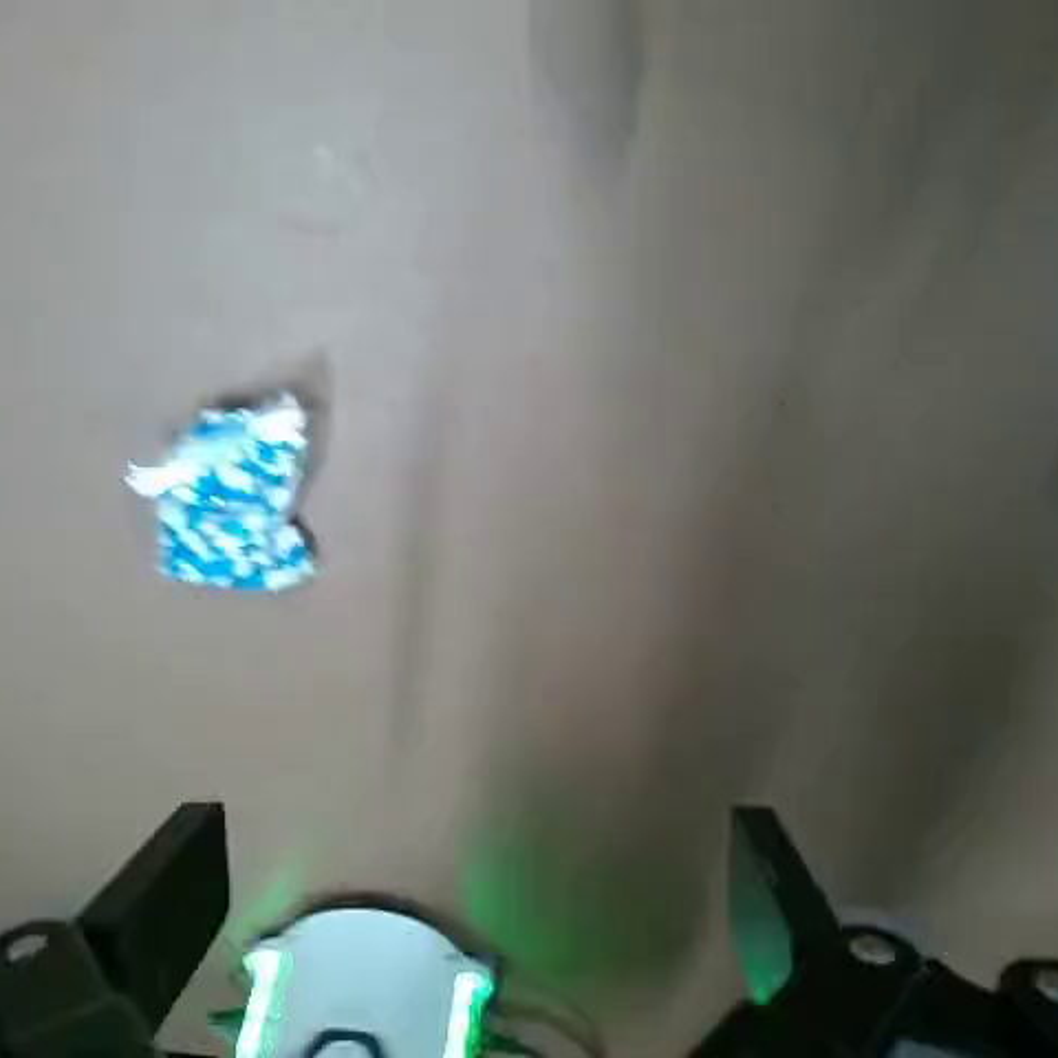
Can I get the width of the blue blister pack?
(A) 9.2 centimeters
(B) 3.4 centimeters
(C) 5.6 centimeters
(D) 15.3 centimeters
(A)
